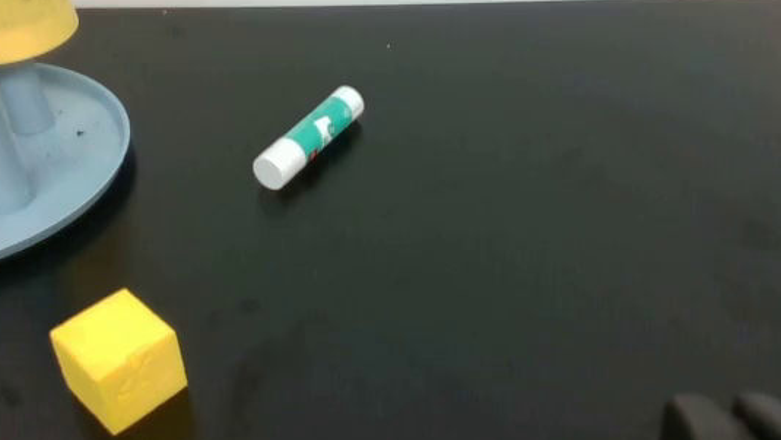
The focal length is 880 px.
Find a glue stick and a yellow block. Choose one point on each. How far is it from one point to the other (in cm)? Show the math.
Glue stick: pixel (302, 143), depth ≈ 44.7 cm
Yellow block: pixel (117, 350), depth ≈ 32.5 cm
Difference in the image plane ≈ 10.4 cm
Depth difference = 44.7 − 32.5 = 12.2 cm
Distance = √(difference in the image plane² + depth difference²) = √(10.4² + 12.2²) = 16.0 cm
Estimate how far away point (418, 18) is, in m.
0.574
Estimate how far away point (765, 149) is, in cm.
46.2
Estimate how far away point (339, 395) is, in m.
0.347
